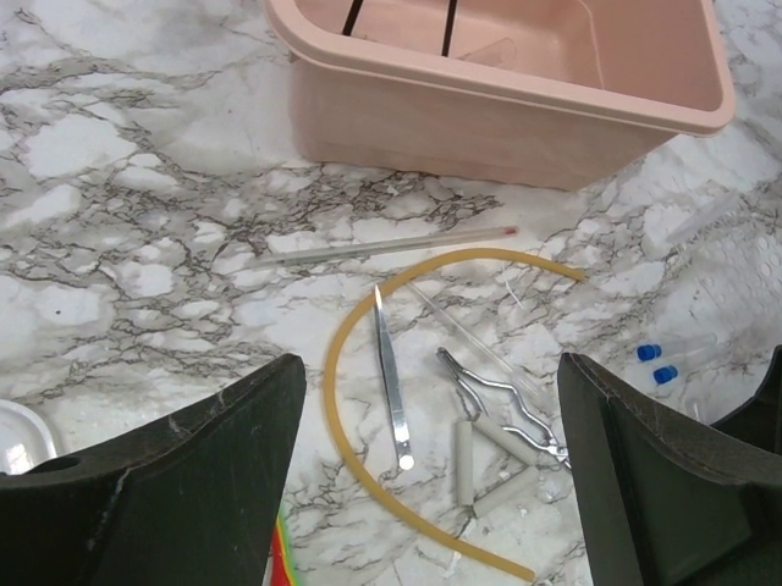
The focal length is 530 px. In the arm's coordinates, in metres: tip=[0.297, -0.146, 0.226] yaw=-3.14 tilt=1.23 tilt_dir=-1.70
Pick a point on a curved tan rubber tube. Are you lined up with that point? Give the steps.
Curved tan rubber tube: pixel (478, 253)
Spot straight below the gripper: (325, 432)
Offset right in the image ≈ 0.103 m
Offset up in the image ≈ 0.137 m
Image right, in the arm's axes = (cos(yaw), sin(yaw)) = (cos(-3.14), sin(-3.14)) = (-1.000, -0.002)
Image up, in the arm's axes = (-sin(yaw), cos(yaw)) = (0.002, -1.000)
Move = offset right · image right + offset up · image up = 0.103 · (-1.000, -0.002) + 0.137 · (0.002, -1.000) = (-0.103, -0.137) m
Target = tip + move = (0.297, -0.146) + (-0.103, -0.137) = (0.194, -0.283) m
Length of the move = √((-0.103)² + (-0.137)²) = 0.171 m
Lined up (within 0.02 m)? 0.171 ≥ 0.02, so no
